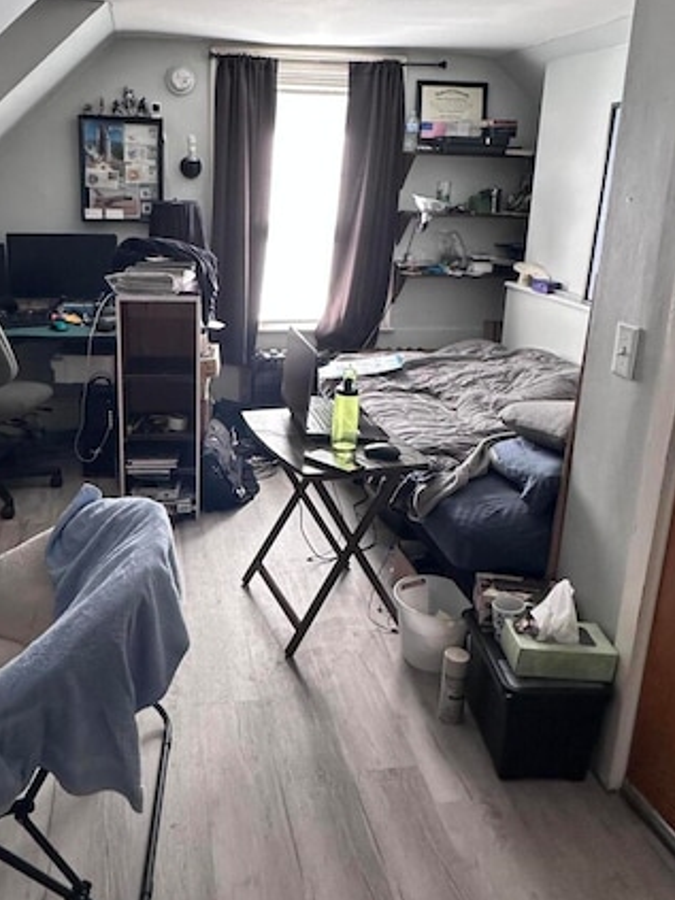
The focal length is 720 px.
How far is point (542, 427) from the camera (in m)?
2.482
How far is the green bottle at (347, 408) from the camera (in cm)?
235.4
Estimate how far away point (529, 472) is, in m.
2.338
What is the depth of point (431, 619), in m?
2.258
